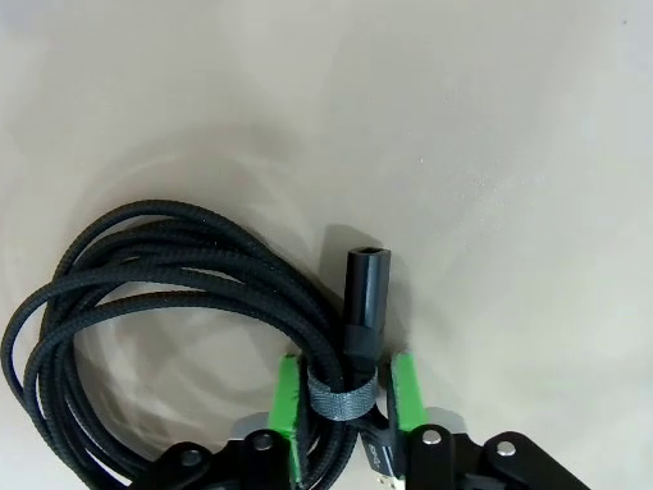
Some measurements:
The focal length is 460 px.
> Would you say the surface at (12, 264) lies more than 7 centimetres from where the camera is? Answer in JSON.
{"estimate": true}
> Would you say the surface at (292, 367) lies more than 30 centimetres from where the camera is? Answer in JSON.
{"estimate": false}
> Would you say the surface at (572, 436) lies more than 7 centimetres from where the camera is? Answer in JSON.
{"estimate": true}
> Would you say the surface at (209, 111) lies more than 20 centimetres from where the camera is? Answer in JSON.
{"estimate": false}
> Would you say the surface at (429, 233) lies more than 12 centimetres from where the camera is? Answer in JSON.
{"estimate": true}
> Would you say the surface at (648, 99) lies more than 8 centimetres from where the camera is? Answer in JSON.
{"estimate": true}
